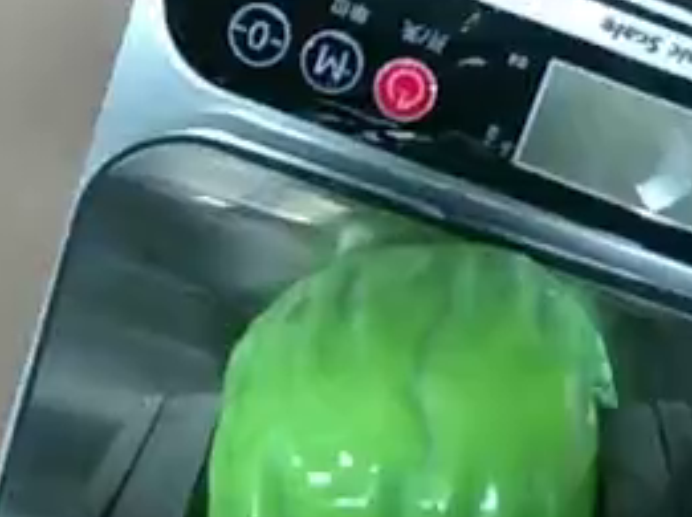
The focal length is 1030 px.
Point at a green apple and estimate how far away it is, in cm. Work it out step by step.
Pixel: (404, 470)
Edges: (208, 485), (597, 485)
Size in pixels = 597 - 208 = 389 px
Actual size ≈ 4.4 cm
Distance from the camera = focal length * actual size / size in pixels = 1030 * 4.4 / 389 = 11.7 cm
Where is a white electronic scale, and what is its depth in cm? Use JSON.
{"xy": [454, 165], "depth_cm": 19.2}
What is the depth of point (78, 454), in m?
0.197
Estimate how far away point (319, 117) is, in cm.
19.1
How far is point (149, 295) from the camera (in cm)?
19.3
